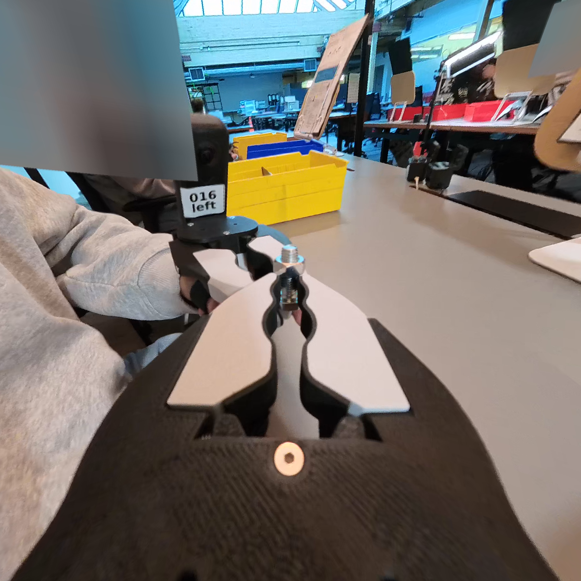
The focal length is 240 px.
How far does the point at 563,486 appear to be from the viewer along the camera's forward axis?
0.504ft

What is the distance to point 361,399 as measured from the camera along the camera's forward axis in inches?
2.62

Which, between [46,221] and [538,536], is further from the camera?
[46,221]

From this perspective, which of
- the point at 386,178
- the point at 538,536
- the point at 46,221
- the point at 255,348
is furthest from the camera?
the point at 386,178

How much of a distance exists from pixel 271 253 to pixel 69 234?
0.30 meters

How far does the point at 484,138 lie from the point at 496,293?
6.725 ft

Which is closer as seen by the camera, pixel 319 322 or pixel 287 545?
pixel 287 545

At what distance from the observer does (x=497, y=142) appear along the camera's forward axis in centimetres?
157.5

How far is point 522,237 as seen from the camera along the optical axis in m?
0.40

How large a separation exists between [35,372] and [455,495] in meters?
0.30

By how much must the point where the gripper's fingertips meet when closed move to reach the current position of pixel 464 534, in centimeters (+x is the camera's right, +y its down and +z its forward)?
(3.0, 4.9, -10.4)

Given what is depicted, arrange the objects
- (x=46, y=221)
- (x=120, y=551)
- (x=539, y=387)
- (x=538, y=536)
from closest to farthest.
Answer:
(x=120, y=551) < (x=538, y=536) < (x=539, y=387) < (x=46, y=221)

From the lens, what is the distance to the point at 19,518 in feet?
0.47

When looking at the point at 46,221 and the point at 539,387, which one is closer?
the point at 539,387

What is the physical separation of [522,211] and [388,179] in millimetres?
378

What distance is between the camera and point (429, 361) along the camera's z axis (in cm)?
23.4

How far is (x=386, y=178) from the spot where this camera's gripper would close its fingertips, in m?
0.79

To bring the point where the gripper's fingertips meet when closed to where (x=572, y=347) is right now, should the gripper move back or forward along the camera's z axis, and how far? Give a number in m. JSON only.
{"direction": "forward", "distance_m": 0.086}

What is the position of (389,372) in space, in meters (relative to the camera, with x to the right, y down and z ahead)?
(0.030, 0.025, 0.075)

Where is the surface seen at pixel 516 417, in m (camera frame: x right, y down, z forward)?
(0.174, 0.098, 0.188)

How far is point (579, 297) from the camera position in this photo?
28.2 centimetres

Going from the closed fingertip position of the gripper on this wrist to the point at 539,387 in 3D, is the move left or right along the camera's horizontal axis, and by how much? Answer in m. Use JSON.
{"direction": "right", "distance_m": 0.210}

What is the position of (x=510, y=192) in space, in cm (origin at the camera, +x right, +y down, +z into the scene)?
(51.7, -22.9, 57.3)

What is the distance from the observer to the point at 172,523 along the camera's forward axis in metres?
0.04

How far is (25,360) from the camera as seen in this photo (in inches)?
8.18

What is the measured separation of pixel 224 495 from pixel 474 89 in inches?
113.72

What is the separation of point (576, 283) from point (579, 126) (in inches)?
7.09
